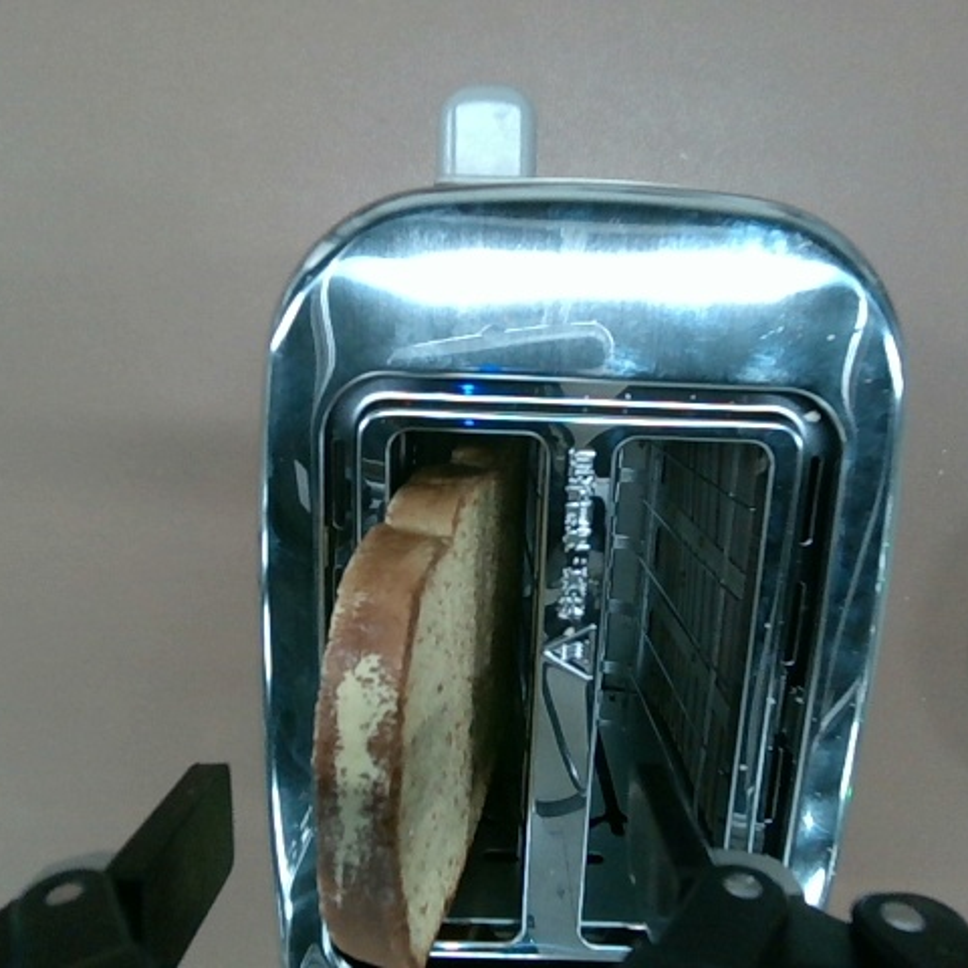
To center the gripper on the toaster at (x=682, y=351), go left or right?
right
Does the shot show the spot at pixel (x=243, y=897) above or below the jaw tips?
Below.
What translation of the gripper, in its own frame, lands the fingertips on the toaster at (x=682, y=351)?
Right: 5.5 cm, up: 9.2 cm, forward: 1.5 cm.
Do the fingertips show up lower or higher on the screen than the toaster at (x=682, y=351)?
Lower.
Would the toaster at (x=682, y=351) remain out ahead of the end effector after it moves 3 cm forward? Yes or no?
No.
